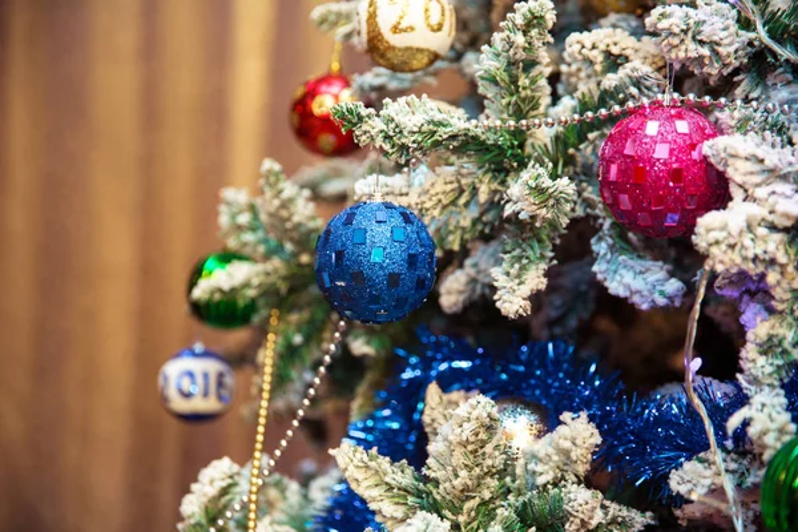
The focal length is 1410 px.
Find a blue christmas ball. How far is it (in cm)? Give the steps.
Location: (375, 262)
Endpoints: (349, 318), (402, 206)
Size in the image = √((402 - 349)² + (318 - 206)²) = 124 px
Real size ≈ 7.6 cm
Depth = focal length · real size / size in the image = 1410 · 7.6 / 124 = 86.4 cm
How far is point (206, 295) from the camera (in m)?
1.11
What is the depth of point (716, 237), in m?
0.77
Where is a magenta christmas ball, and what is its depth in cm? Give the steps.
Location: (660, 172)
Endpoints: (656, 104), (665, 237)
Size in the image = √((665 - 656)² + (237 - 104)²) = 133 px
Real size ≈ 7.9 cm
Depth = focal length · real size / size in the image = 1410 · 7.9 / 133 = 83.8 cm
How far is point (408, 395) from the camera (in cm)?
102.0
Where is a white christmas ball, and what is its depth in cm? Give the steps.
Location: (197, 385)
Endpoints: (158, 382), (234, 385)
Size in the image = √((234 - 158)² + (385 - 382)²) = 76 px
Real size ≈ 6.3 cm
Depth = focal length · real size / size in the image = 1410 · 6.3 / 76 = 116.9 cm
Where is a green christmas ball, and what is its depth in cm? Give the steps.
Location: (222, 305)
Endpoints: (208, 256), (230, 327)
Size in the image = √((230 - 208)² + (327 - 256)²) = 74 px
Real size ≈ 6.1 cm
Depth = focal length · real size / size in the image = 1410 · 6.1 / 74 = 116.2 cm
